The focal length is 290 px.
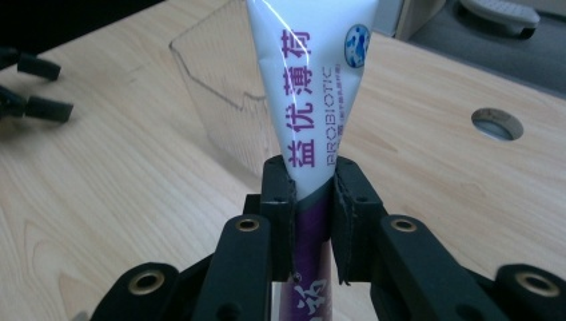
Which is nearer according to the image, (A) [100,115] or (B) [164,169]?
(B) [164,169]

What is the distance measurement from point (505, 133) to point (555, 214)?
0.318ft

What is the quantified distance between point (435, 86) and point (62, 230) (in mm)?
419

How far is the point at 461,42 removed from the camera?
1436 mm

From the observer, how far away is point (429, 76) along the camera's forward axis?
1.187 ft

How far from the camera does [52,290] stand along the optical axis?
219mm

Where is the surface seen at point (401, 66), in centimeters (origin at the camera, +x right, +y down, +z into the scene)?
(15.5, -12.2, 37.7)

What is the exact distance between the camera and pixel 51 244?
242 mm

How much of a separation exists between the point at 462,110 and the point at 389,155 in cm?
11.5

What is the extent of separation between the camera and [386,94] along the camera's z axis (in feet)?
1.129

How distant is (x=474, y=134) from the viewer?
0.301 meters

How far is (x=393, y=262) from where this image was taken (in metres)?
0.063

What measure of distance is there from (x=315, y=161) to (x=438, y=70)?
0.361 metres

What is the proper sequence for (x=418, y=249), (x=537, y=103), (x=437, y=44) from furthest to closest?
(x=437, y=44) → (x=537, y=103) → (x=418, y=249)

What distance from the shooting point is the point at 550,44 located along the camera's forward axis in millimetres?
1381

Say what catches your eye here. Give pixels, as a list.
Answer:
- clear plastic bin (223,100)

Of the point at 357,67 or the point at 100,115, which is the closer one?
the point at 357,67

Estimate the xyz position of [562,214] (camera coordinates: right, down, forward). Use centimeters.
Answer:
(23.7, 4.6, 24.4)
